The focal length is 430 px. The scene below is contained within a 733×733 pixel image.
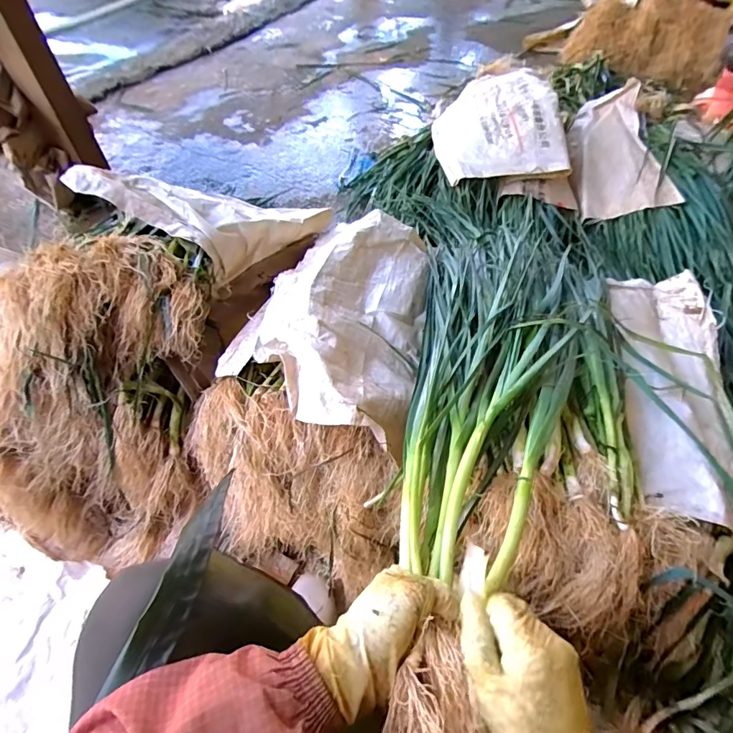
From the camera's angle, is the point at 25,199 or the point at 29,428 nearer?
the point at 29,428

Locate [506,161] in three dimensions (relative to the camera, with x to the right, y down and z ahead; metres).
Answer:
(0.358, -0.523, 1.092)

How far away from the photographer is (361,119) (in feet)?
6.48

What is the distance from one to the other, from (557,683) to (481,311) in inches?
20.05

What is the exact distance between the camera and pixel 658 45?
2100 millimetres

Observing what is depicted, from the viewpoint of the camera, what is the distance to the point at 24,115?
1.31 m

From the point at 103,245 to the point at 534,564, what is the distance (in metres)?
0.73

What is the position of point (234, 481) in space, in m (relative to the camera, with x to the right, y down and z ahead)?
(-0.206, 0.181, 0.671)

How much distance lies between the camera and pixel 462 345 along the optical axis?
61.6cm

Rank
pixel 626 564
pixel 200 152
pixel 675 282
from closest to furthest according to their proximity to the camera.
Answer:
1. pixel 626 564
2. pixel 675 282
3. pixel 200 152

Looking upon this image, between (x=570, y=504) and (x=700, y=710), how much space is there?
0.43 meters

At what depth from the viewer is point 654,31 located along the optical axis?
6.822 feet

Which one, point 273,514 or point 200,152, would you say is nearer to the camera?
point 273,514

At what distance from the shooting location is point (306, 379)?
0.59m

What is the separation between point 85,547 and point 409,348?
66.5 cm

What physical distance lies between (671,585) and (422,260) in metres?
0.64

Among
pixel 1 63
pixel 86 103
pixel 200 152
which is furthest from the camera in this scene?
pixel 200 152

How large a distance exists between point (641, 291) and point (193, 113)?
2.10m

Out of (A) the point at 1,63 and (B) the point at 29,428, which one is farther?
(A) the point at 1,63

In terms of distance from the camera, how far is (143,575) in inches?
13.33

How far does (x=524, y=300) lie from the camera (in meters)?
0.67

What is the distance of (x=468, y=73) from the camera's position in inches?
91.45

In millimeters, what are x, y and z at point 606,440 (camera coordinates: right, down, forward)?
(290, 90, 518)
